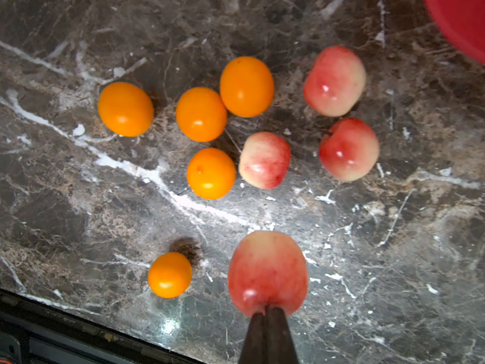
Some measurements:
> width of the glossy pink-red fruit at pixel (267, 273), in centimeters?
3.3 cm
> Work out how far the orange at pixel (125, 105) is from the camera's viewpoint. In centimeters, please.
15.7 cm
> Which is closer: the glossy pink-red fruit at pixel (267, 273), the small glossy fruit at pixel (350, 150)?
The glossy pink-red fruit
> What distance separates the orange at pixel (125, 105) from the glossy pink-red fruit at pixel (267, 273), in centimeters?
13.7 cm
